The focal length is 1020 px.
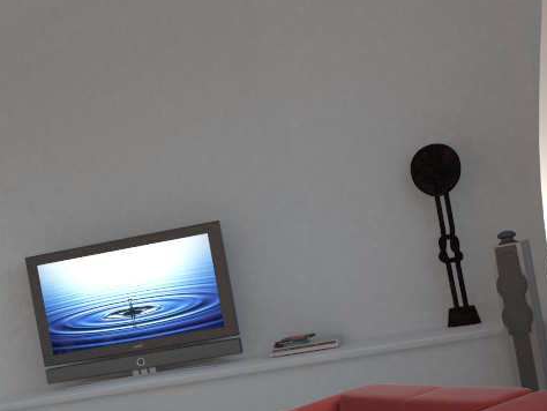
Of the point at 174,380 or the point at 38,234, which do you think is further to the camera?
the point at 38,234

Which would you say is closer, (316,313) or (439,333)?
(439,333)

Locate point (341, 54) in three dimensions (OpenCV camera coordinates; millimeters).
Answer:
(429, -965, 6742)

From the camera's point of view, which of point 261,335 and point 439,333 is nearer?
point 439,333

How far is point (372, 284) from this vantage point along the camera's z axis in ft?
21.9

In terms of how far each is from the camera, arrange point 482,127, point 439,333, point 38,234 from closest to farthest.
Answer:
point 439,333 → point 482,127 → point 38,234

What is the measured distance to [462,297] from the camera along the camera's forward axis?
6348 millimetres

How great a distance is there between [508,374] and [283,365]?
1.30 m

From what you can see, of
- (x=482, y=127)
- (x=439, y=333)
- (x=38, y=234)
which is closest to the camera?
(x=439, y=333)

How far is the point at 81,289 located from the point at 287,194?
4.95ft

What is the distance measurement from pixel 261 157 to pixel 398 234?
3.38ft

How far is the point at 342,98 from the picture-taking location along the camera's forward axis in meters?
6.73

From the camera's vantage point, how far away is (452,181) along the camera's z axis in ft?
20.8

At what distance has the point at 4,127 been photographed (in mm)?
7117

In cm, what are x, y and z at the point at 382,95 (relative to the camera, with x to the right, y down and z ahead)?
(69, -70, 669)

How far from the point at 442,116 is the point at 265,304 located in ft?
5.43

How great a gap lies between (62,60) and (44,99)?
298mm

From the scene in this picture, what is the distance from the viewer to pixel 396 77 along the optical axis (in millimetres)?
6680

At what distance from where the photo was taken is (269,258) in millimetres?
6784

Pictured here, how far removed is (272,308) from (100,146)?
1.62 meters

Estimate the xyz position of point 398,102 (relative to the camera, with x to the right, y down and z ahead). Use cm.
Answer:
(79, -65, 667)

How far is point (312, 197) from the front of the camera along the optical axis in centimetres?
675

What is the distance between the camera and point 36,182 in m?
7.07
